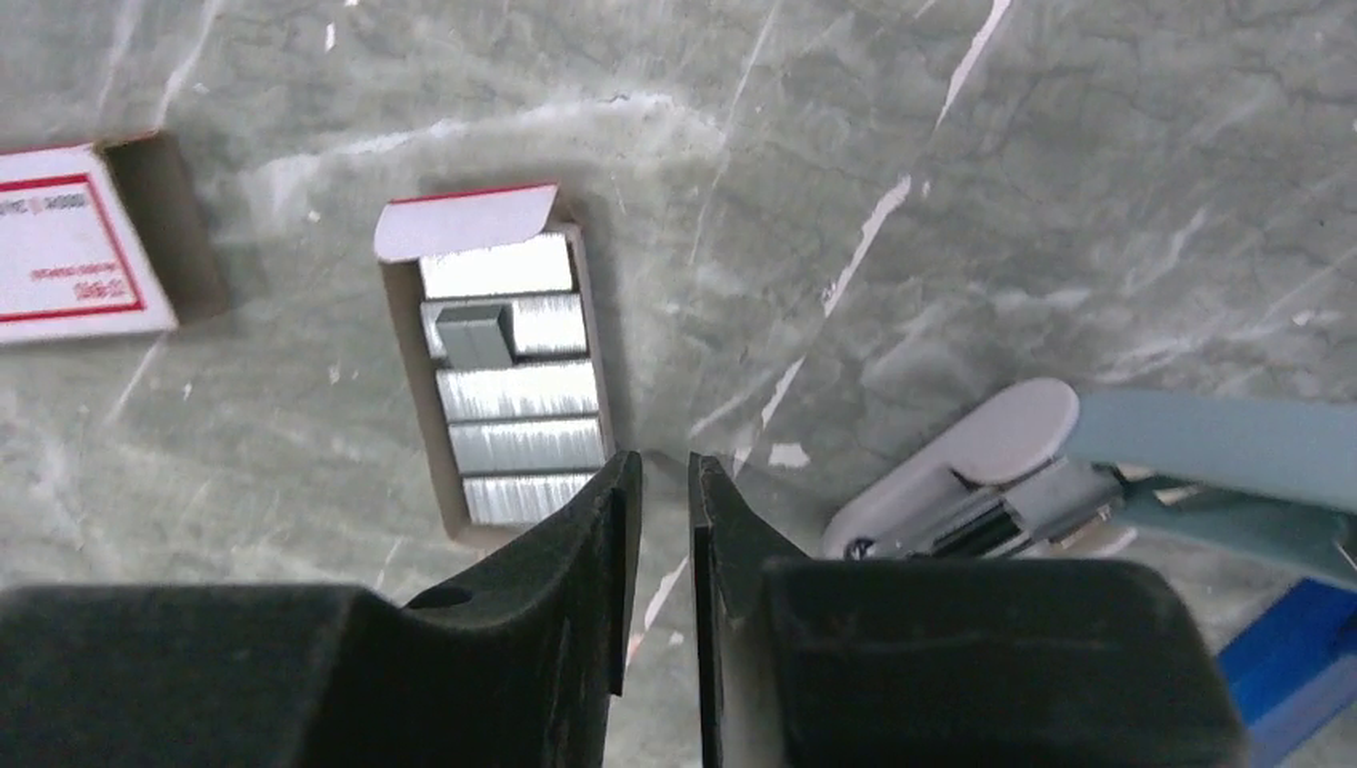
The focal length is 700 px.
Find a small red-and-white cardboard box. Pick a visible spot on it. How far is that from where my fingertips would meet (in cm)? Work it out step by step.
Where the fingertips would meet: at (664, 468), depth ≈ 14.9 cm
Small red-and-white cardboard box: at (106, 256), depth ≈ 13.5 cm
Ahead = object depth - fingertip depth = 13.5 - 14.9 = -1.4 cm
Right of the fingertips ≈ -10.9 cm
Down from the fingertips ≈ -4.3 cm
Total distance = √(ahead² + right² + down²) = √((-1.4)² + (-10.9)² + (-4.3)²) = 11.8 cm
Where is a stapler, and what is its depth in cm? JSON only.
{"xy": [1066, 468], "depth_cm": 13.0}
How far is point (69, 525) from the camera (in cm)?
18.2
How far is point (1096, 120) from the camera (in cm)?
12.6
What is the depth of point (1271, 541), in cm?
10.2
